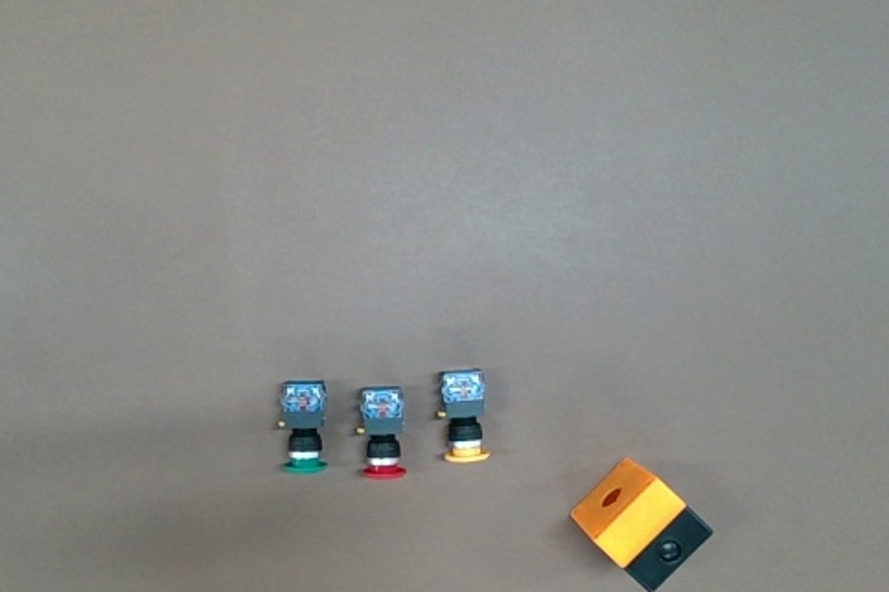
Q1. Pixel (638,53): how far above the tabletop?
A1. 0.0 in.

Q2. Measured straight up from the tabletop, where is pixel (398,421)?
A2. 0.9 in.

